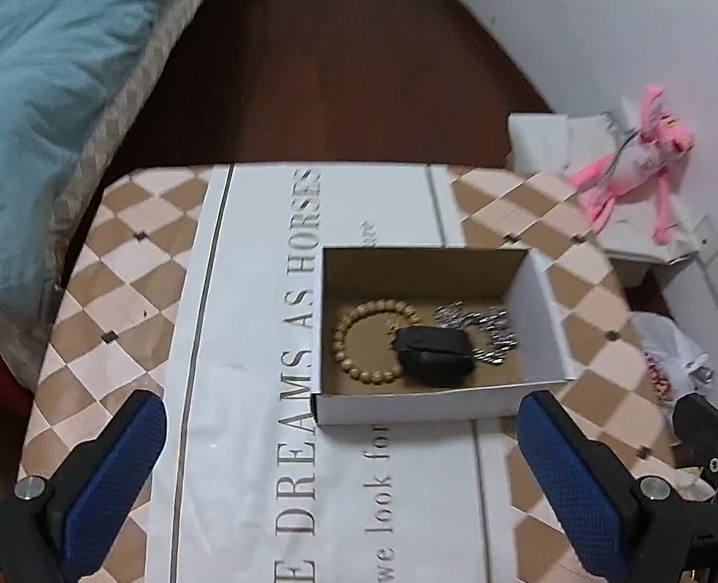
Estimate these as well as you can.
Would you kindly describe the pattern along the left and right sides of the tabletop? Brown and cream diamonds
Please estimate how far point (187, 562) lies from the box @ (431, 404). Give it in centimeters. 21.2 centimetres.
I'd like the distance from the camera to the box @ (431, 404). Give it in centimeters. 29.8 centimetres.
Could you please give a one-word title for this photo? Jewelry
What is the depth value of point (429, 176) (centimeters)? 50.1 centimetres.
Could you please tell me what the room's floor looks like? Dark reddish-brown wood
